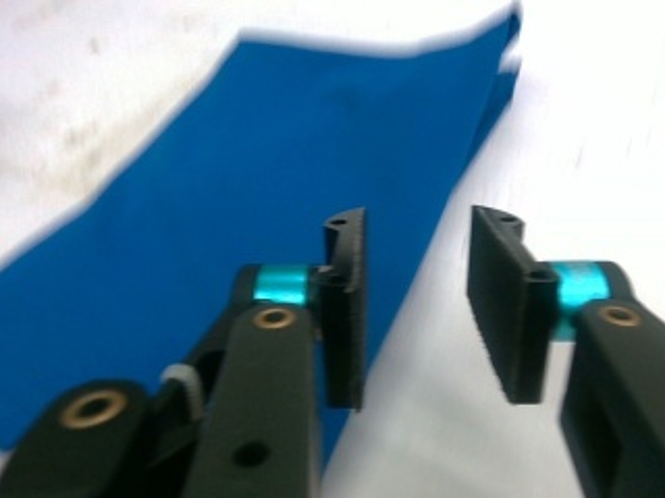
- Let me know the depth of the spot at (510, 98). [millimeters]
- 200 millimeters.
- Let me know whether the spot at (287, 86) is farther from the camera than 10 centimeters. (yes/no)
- Yes.
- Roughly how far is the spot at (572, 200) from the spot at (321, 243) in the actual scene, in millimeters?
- 97 millimeters.
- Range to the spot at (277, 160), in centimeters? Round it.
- 21 centimeters.
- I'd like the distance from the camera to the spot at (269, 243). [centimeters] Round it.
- 19 centimeters.
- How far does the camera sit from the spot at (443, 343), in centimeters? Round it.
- 14 centimeters.
